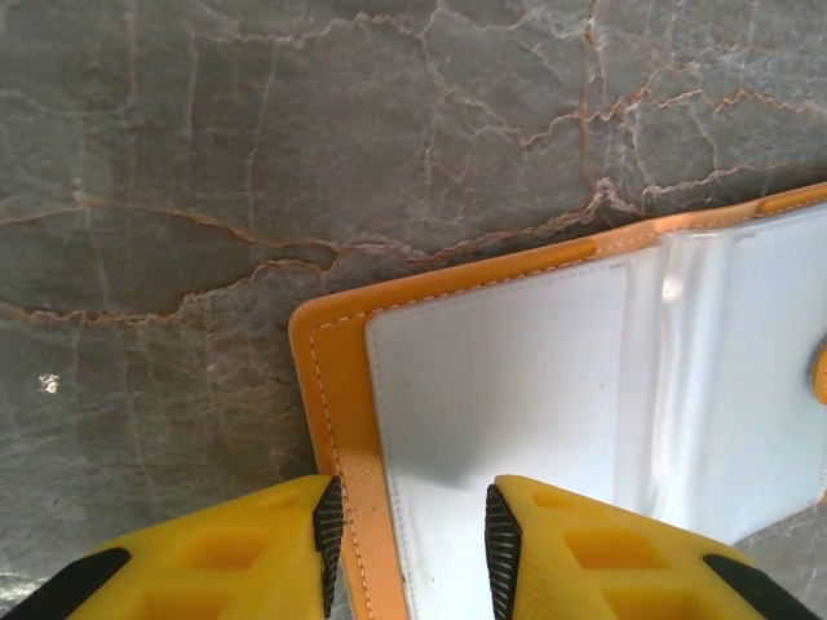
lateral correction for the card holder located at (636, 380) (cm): right: 4.7
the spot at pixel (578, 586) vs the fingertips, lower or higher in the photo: lower
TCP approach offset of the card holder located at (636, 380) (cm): 2.2
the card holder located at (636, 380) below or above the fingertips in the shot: above
